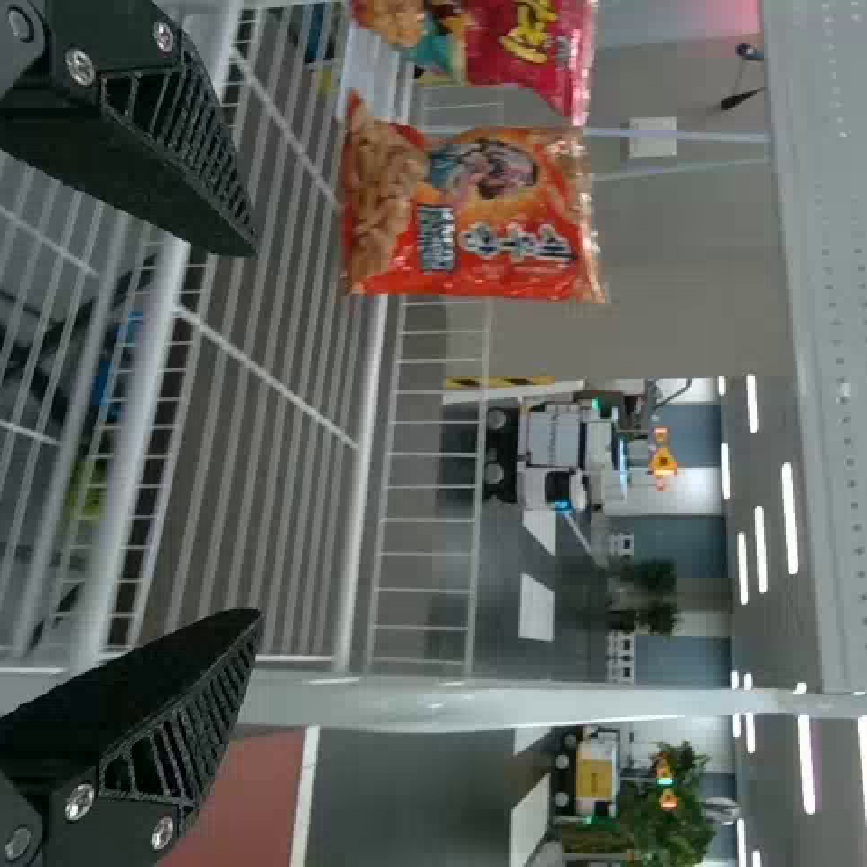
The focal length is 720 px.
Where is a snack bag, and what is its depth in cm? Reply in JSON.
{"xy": [479, 212], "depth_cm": 56.7}
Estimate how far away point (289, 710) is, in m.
0.272
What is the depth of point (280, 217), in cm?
46.3
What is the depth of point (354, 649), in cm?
53.7
